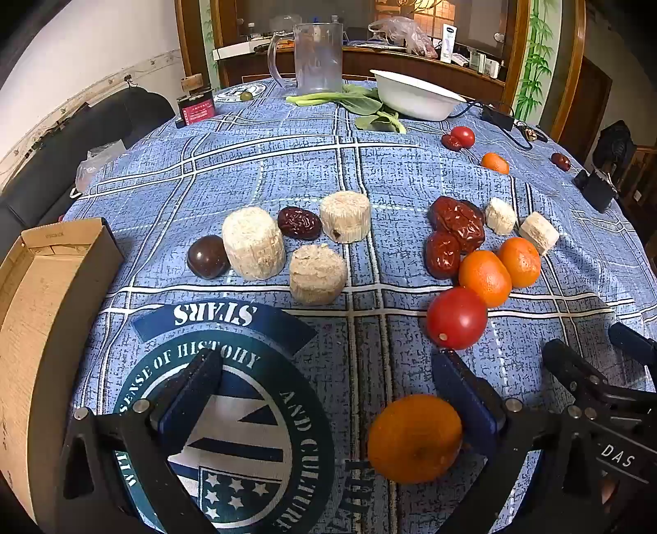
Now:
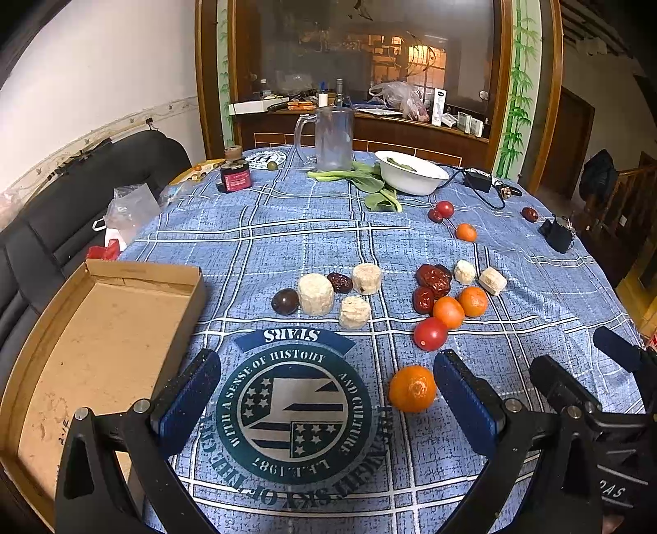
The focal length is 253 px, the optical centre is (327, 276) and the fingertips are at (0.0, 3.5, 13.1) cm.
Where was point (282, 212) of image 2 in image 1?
[238, 136]
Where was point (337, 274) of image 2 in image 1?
[295, 208]
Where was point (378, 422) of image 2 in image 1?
[345, 487]
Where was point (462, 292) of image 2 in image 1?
[504, 246]
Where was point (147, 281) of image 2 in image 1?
[68, 246]
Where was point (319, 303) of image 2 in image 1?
[252, 259]
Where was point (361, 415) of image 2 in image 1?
[314, 473]
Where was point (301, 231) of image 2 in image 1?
[257, 155]
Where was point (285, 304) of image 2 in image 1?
[202, 260]
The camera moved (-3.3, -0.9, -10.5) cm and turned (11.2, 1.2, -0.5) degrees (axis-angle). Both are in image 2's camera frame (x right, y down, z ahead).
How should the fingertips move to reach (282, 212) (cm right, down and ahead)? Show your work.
Match in image 1: (238, 136)
Lens distortion: too large to triangulate
Depth by eye ≈ 34.2 cm
Right of the camera ≈ -6.3 cm
Down from the camera ≈ -9.1 cm
Offset = (right, down, depth) - fingertips = (-6.3, -9.1, 34.2) - (0.0, 3.5, 13.1) = (-6.3, -12.6, 21.1) cm
Would closing now pinch that exact spot? no
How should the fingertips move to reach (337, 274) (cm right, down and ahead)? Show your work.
Match in image 1: (295, 208)
Lens distortion: small
With the camera's turn undone = (295, 208) rotated by (-11.2, -1.2, 0.5) degrees = (291, 259)
Parallax in x = 291 - 337 = -46 px
Pixels from centre = 291 - 327 = -36 px
Depth = (focal length · move right - pixels from centre · move ahead) / parallax = (253 · (-3.3) - (-36) · (-10.5)) / (-46) = (-834.9 - 378) / (-46) = -1212.9 / (-46) = 26.4 cm
Right of the camera = (x - centre x) · depth / focal length = (337 - 327) · 26.4 / 253 = 1.0 cm
Down from the camera = (y - centre y) · depth / focal length = (274 - 276) · 26.4 / 253 = -0.2 cm
Offset = (right, down, depth) - fingertips = (1.0, -0.2, 26.4) - (0.0, 3.5, 13.1) = (1.0, -3.7, 13.3) cm
Would closing now pinch that exact spot? no
